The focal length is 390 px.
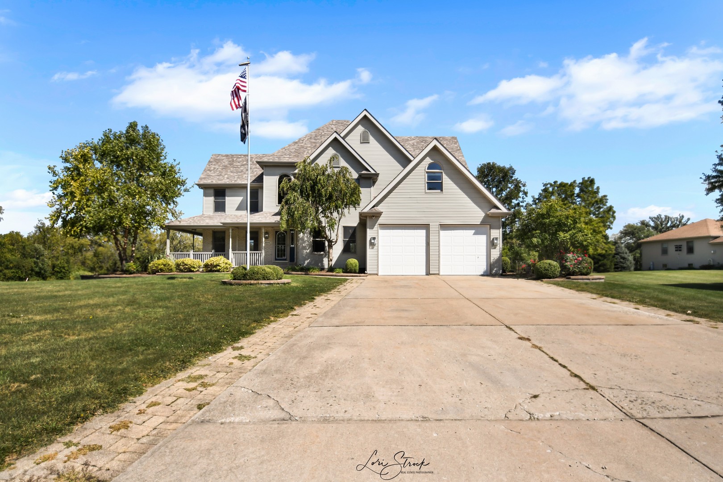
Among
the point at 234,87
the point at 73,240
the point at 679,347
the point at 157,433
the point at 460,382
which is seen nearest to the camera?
the point at 157,433

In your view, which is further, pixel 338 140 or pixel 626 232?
pixel 626 232

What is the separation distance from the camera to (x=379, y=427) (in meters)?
3.44

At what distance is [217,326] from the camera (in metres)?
7.50

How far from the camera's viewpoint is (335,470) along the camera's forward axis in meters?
2.79

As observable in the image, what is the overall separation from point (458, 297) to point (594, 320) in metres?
4.07

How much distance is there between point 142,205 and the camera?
75.0 ft

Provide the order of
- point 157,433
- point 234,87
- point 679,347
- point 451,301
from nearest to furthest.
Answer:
point 157,433, point 679,347, point 451,301, point 234,87

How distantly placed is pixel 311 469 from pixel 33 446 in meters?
2.27

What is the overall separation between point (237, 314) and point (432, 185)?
594 inches

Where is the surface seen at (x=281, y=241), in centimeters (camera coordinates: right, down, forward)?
(-510, 4, 2514)

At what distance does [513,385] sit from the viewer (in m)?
4.43

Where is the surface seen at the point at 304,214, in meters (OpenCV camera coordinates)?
(-2.93, -1.37, 20.20)

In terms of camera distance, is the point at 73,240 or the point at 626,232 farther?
the point at 626,232

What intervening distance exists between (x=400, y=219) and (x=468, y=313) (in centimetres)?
1271

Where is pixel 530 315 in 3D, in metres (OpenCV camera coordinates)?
(3.76, 1.65, 8.71)

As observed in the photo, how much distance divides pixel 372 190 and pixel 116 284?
14881 mm

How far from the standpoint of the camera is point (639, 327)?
750 cm

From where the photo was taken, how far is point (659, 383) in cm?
451

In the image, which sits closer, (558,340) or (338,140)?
(558,340)

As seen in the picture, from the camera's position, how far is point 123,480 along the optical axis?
267 cm

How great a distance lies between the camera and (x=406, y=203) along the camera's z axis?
21219mm

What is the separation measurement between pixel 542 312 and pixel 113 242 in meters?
26.5
